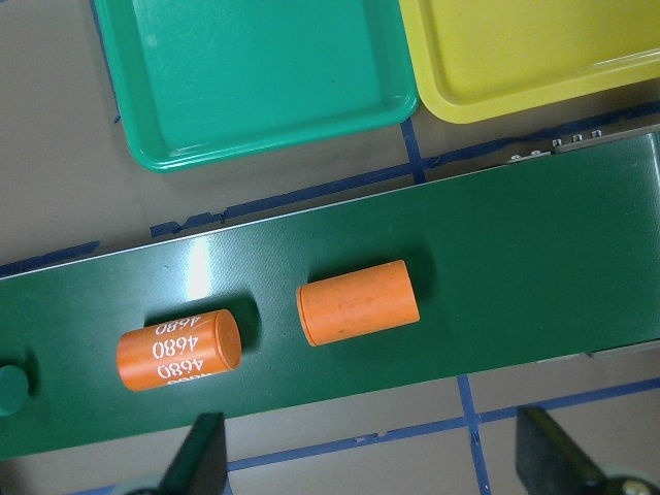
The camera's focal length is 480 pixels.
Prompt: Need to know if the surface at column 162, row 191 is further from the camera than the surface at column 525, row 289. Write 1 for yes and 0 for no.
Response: 1

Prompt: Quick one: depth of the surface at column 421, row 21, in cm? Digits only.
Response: 37.5

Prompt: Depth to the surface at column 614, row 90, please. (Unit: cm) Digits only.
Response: 40.2

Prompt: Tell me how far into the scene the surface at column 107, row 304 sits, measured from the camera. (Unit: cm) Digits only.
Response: 38.3

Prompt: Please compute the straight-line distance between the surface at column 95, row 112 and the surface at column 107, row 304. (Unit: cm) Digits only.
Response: 17.8

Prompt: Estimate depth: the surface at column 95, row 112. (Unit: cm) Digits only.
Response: 43.2

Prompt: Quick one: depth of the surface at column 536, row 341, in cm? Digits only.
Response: 36.2

